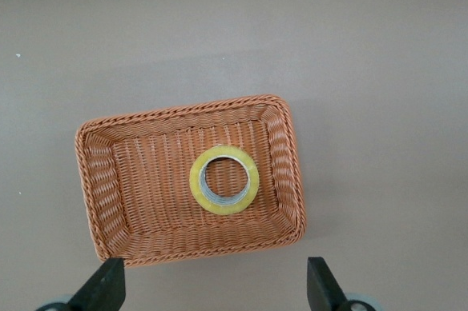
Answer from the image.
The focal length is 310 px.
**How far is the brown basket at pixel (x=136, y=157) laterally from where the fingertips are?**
Left: 164 mm

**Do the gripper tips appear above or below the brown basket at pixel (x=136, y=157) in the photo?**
Below

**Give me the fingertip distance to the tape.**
Approximately 333 mm

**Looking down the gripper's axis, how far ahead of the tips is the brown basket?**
Approximately 377 mm

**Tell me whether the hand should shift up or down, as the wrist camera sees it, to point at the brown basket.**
Up

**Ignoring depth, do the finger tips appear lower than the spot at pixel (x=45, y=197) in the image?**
Yes

